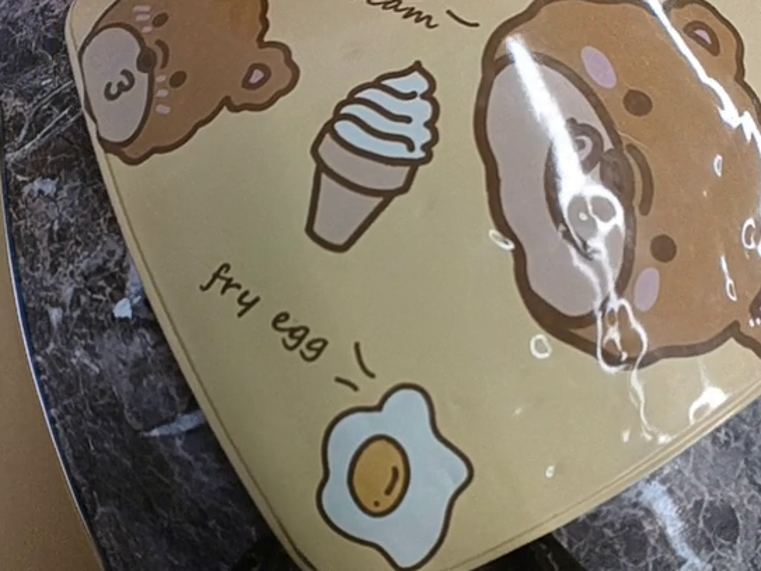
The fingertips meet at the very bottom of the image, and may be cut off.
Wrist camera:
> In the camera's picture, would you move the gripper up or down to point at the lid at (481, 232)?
To be aimed dead at the lid at (481, 232), I should move in my camera view up.
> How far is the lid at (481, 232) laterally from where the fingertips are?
The lateral offset of the lid at (481, 232) from the gripper fingertips is 1.3 centimetres right.
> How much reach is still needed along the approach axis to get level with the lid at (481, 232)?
The approach-axis offset between the TCP and the lid at (481, 232) is 2.0 centimetres.
